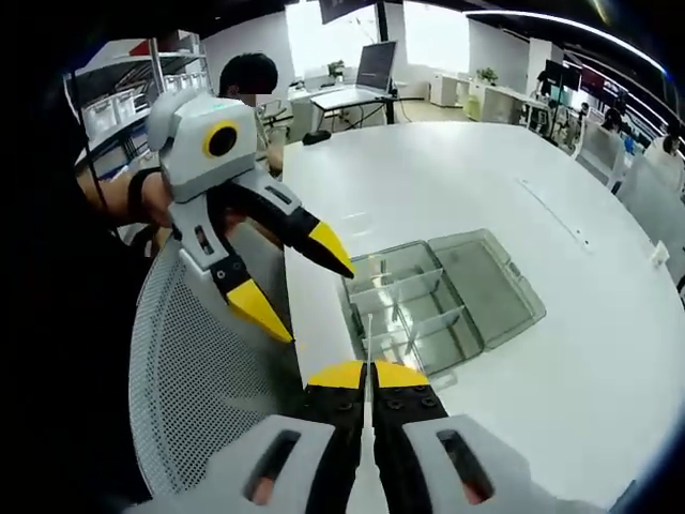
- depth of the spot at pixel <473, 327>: 21.4 cm
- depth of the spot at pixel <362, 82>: 81.1 cm
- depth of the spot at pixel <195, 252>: 11.3 cm
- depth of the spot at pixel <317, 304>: 29.7 cm
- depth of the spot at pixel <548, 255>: 30.8 cm
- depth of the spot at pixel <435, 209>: 40.2 cm
